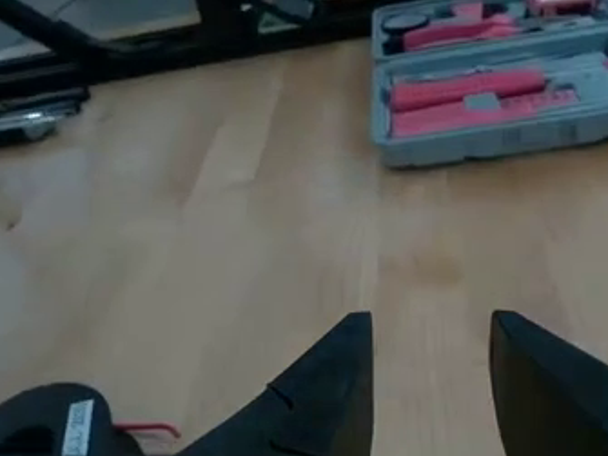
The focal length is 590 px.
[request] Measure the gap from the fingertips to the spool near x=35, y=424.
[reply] about 19.2cm
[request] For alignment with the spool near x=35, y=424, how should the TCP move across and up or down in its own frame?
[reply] 14.2cm left, then 9.2cm down
